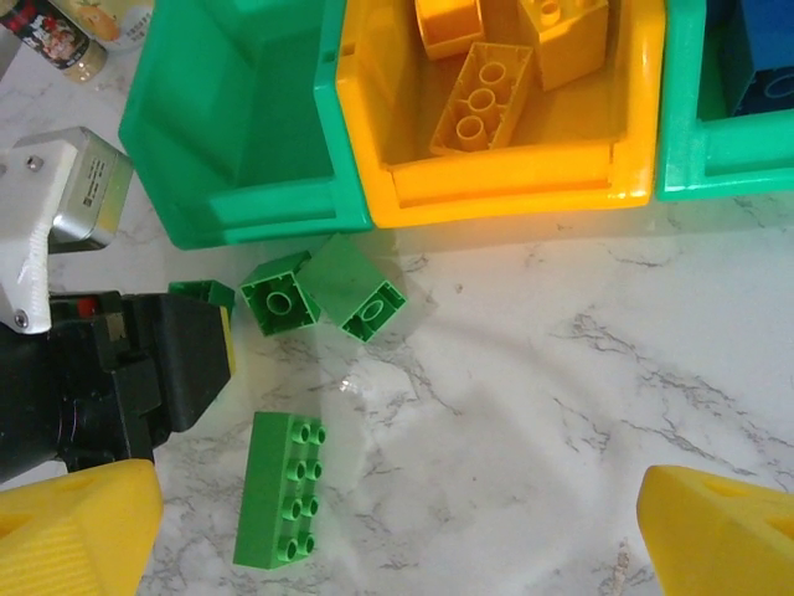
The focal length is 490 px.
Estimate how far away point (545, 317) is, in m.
0.223
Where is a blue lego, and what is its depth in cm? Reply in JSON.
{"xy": [763, 62], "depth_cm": 18.8}
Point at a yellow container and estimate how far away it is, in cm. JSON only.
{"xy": [498, 180], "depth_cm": 20.5}
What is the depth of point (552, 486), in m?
0.201
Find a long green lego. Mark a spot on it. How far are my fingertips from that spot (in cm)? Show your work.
Where the fingertips would meet: pixel (399, 490), depth ≈ 9.3 cm
Long green lego: pixel (279, 491), depth ≈ 20.7 cm
Ahead = object depth - fingertip depth = 20.7 - 9.3 = 11.4 cm
Right of the fingertips ≈ -5.0 cm
Down from the fingertips ≈ 4.4 cm
Straight-line distance = √(ahead² + right² + down²) = √(11.4² + (-5.0)² + 4.4²) = 13.2 cm
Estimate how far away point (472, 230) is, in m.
0.248
